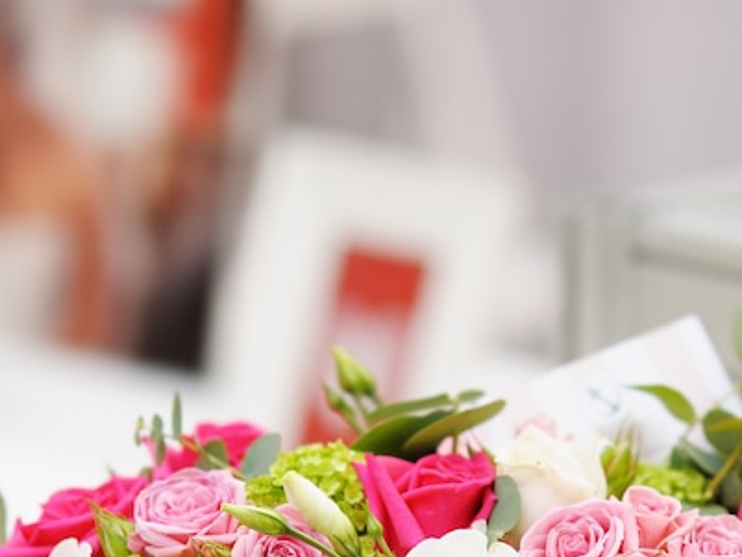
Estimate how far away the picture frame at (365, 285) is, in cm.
301.3
